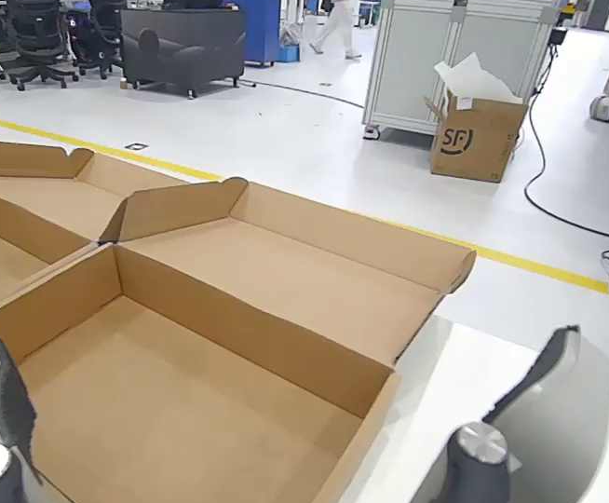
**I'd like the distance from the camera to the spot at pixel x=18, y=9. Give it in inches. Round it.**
147 inches

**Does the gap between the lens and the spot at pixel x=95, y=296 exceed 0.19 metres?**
yes

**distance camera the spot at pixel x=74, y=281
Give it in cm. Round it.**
43 centimetres

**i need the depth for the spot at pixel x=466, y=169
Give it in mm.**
2560 millimetres

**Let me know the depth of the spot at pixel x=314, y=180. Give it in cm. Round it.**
244 centimetres

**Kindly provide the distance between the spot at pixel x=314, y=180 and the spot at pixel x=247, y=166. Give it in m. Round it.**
0.39 metres

